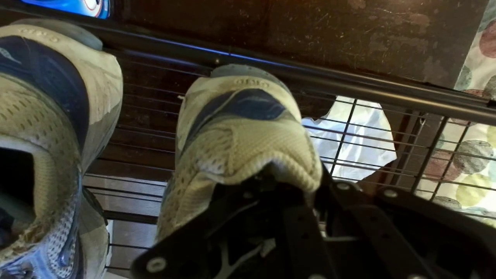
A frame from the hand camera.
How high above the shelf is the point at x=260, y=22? ~0.0 cm.
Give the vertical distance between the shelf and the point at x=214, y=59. ~32.0 cm.
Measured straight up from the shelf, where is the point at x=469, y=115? ~32.2 cm.
